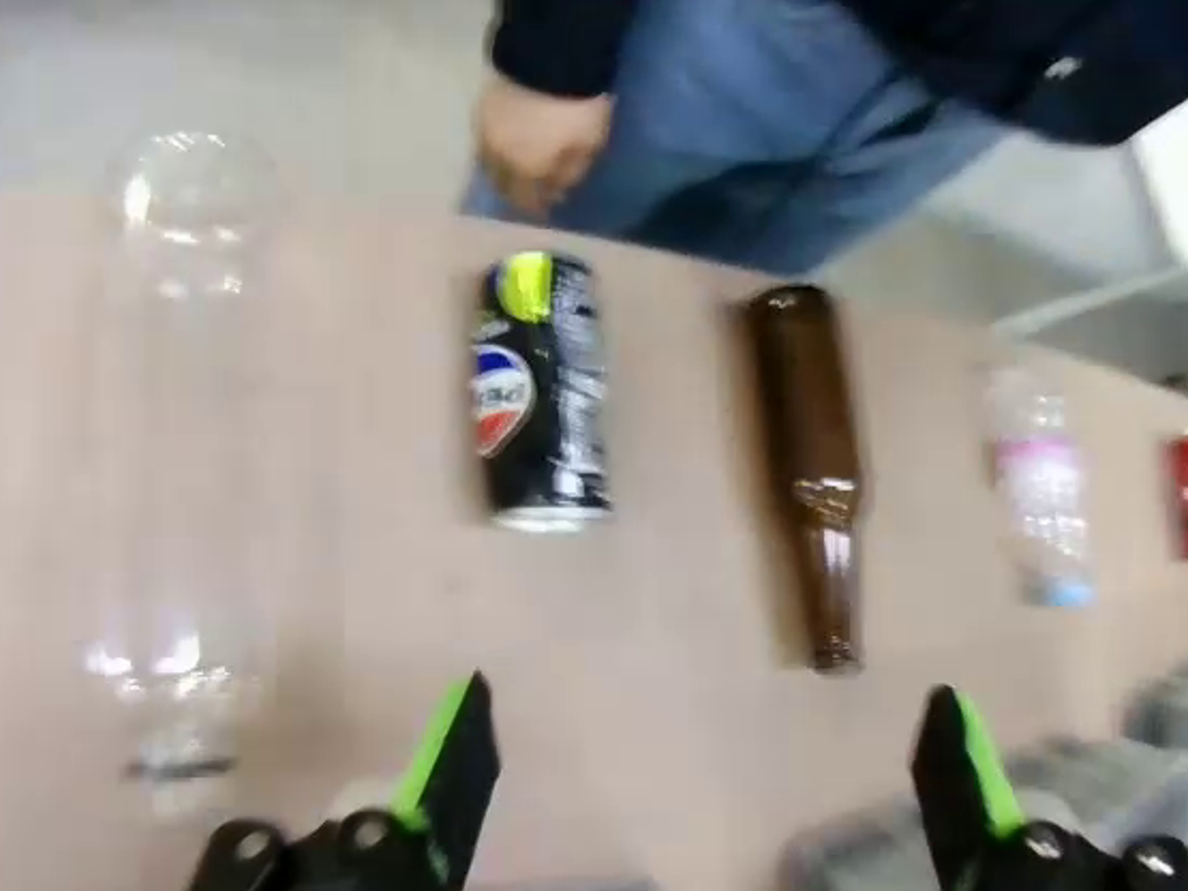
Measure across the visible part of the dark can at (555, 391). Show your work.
Physical span ≈ 5.7 cm
Edges: (469, 395), (604, 389)
Apparent span = sqrt((604 - 469)^2 + (395 - 389)^2) = 135 px
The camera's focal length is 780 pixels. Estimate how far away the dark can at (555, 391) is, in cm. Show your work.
Distance from the camera = focal length * physical span / apparent span = 780 * 5.7 / 135 = 32.9 cm
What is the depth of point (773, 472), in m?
0.401
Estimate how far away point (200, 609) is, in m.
0.272
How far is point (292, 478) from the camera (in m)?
0.298
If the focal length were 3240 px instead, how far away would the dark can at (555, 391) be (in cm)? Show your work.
Distance from the camera = focal length * physical span / apparent span = 3240 * 5.7 / 135 = 136.8 cm
